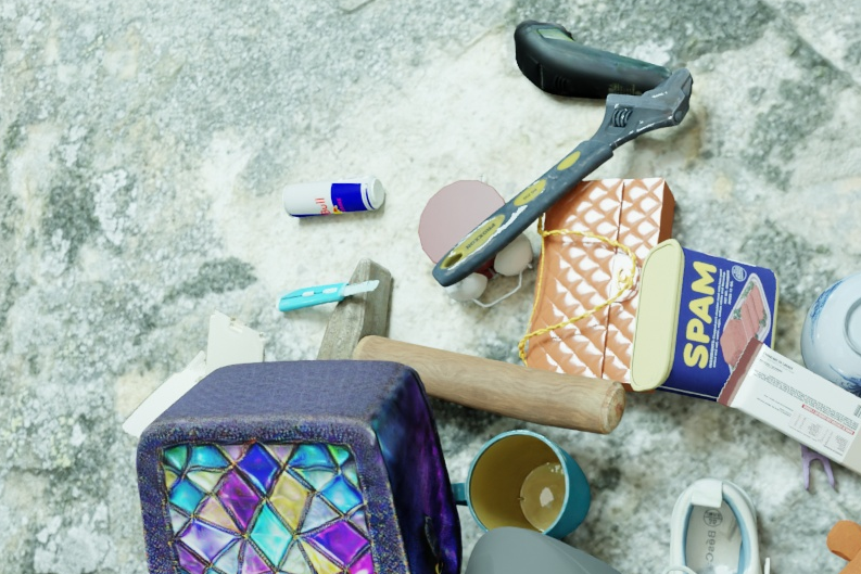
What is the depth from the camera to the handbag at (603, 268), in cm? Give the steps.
Edges: (617, 179), (574, 374)
Real span parallel to the image plane ≈ 16.7 cm
Span in pixels = sqrt((617 - 574)^2 + (374 - 179)^2) = 200 px
Focal length ≈ 1000 px
Depth = focal length * real span / span in pixels = 1000 * 16.7 / 200 = 83.5 cm
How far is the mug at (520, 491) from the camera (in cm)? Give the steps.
Edges: (452, 486), (589, 485)
Real span parallel to the image plane ≈ 10.9 cm
Span in pixels = sqrt((589 - 452)^2 + (486 - 485)^2) = 137 px
Depth = focal length * real span / span in pixels = 1000 * 10.9 / 137 = 79.6 cm
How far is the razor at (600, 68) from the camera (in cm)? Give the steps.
Edges: (516, 26), (660, 83)
Real span parallel to the image plane ≈ 13.8 cm
Span in pixels = sqrt((660 - 516)^2 + (83 - 26)^2) = 155 px
Depth = focal length * real span / span in pixels = 1000 * 13.8 / 155 = 89.0 cm
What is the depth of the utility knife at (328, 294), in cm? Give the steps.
Edges: (278, 303), (379, 283)
Real span parallel to the image plane ≈ 9.3 cm
Span in pixels = sqrt((379 - 278)^2 + (303 - 283)^2) = 103 px
Depth = focal length * real span / span in pixels = 1000 * 9.3 / 103 = 90.3 cm
